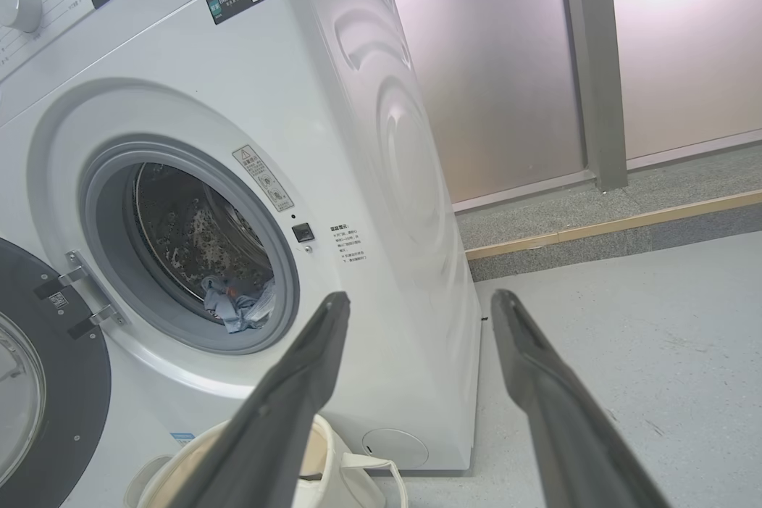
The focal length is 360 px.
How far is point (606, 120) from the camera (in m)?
1.107
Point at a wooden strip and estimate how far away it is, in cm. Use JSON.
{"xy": [630, 222], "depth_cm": 98.8}
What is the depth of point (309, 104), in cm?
35.7
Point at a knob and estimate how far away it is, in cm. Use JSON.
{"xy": [28, 12], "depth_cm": 39.1}
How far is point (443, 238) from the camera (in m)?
0.698
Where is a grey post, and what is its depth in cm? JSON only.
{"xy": [601, 61], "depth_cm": 104.3}
